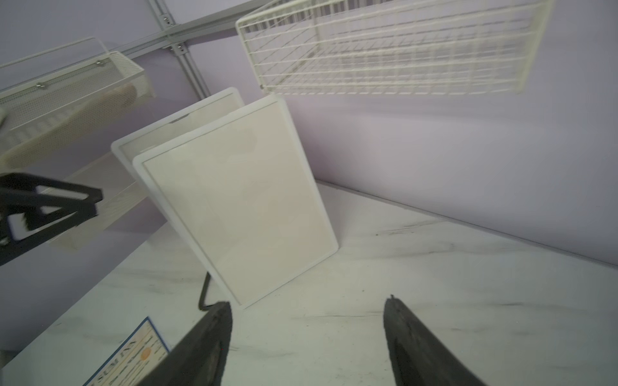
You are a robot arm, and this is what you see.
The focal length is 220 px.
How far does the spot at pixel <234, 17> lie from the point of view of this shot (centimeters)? 43.9 cm
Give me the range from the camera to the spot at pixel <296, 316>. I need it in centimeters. 38.7 cm
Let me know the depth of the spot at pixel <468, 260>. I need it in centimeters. 37.9 cm
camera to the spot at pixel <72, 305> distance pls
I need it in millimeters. 571 mm
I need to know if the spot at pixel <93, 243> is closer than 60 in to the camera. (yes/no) Yes
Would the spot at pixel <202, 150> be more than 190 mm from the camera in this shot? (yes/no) Yes
